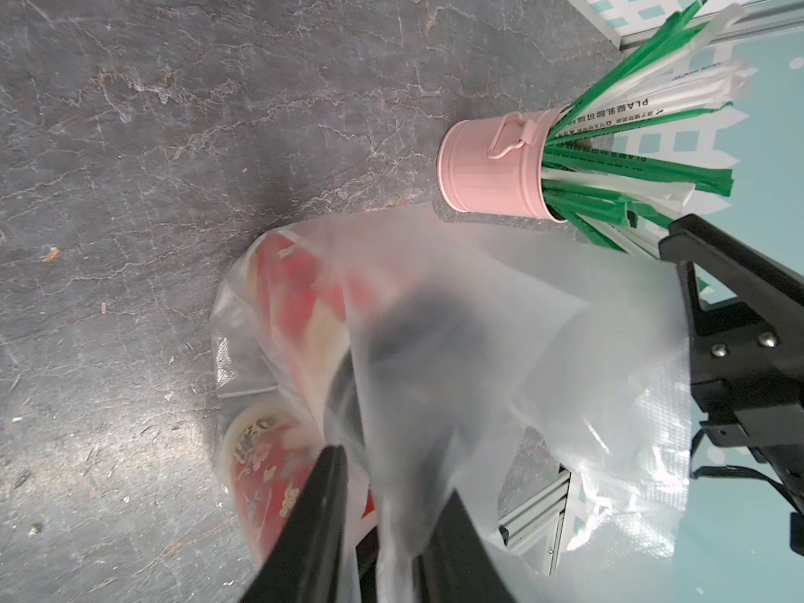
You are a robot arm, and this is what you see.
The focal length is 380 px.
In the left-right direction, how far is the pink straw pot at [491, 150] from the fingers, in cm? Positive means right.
10.4
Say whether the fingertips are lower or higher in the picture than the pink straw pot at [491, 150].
Lower
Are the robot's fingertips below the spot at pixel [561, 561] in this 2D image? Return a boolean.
False
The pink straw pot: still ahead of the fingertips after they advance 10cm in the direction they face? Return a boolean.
True
